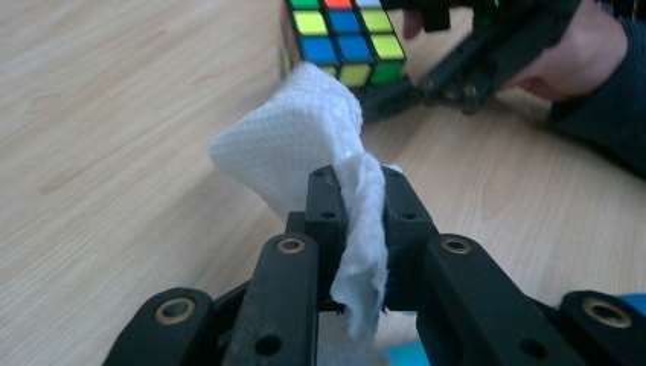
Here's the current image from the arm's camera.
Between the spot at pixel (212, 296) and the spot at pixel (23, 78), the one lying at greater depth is the spot at pixel (23, 78).
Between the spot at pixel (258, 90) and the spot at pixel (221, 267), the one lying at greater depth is the spot at pixel (258, 90).
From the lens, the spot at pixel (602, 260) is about 22.5 centimetres away.
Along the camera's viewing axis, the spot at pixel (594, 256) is 22.5 centimetres out.
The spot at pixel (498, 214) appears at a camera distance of 22.9 centimetres.
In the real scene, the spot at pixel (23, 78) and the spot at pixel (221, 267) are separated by 19.3 centimetres, point to point.
